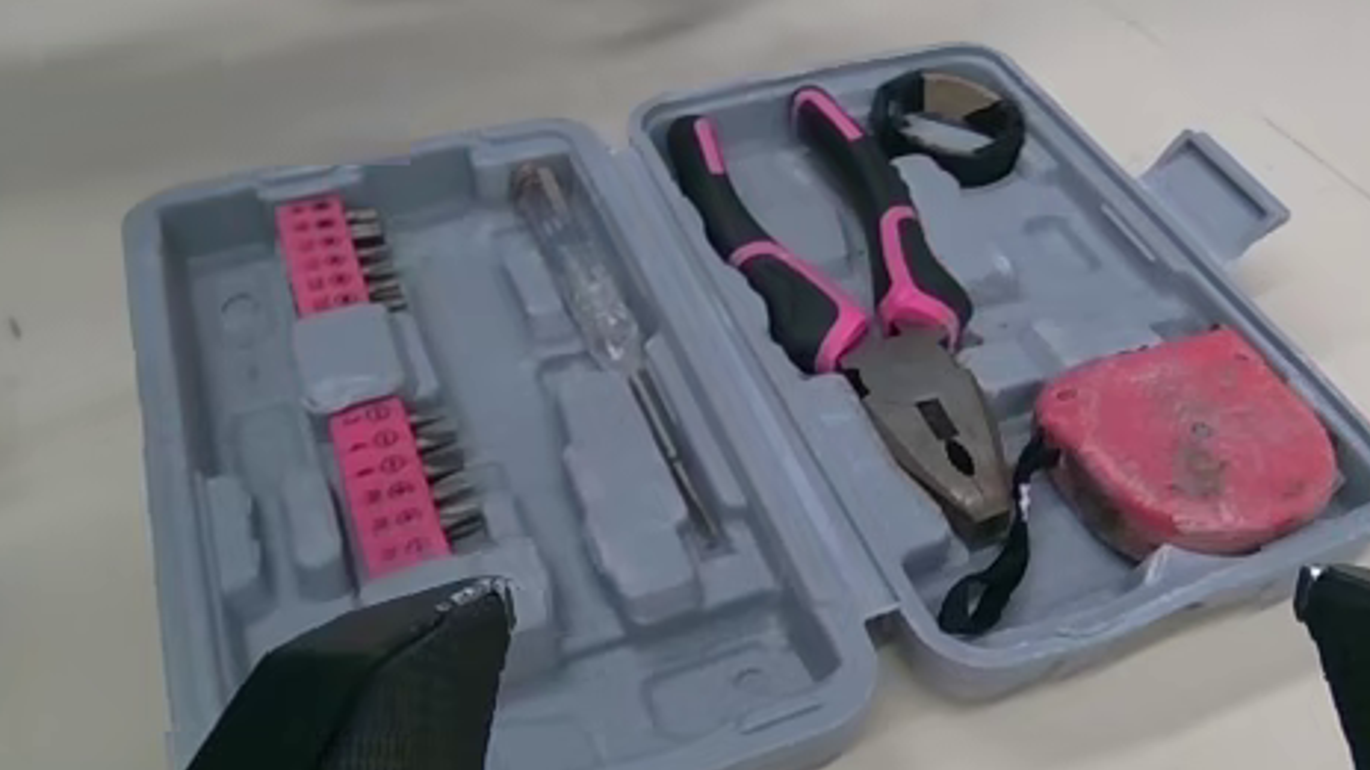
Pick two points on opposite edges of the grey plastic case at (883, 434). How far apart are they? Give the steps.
True size ≈ 25.3 cm
Opposite edges: (159, 571), (1299, 356)
Size in the image = √((1299 - 159)² + (571 - 356)²) = 1160 px
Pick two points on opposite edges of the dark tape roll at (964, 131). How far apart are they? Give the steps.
True size ≈ 4.5 cm
Opposite edges: (878, 95), (1020, 155)
Size in the image = √((1020 - 878)² + (155 - 95)²) = 154 px
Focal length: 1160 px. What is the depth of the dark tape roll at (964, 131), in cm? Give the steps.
Distance from the camera = focal length · true size / size in the image = 1160 · 4.5 / 154 = 33.9 cm
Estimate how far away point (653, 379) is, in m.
0.27
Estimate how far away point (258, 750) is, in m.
0.07
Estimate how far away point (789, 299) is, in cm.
28.2
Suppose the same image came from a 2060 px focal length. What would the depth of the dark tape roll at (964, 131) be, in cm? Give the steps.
Distance from the camera = focal length · true size / size in the image = 2060 · 4.5 / 154 = 60.2 cm
